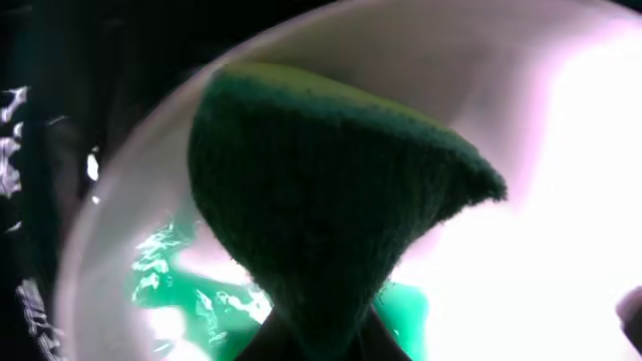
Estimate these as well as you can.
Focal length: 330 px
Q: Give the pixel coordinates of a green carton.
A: This image doesn't seem to have a green carton in it.
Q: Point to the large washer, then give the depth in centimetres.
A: The camera can't see the large washer from here.
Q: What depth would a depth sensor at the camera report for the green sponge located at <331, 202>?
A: Approximately 7.3 centimetres.
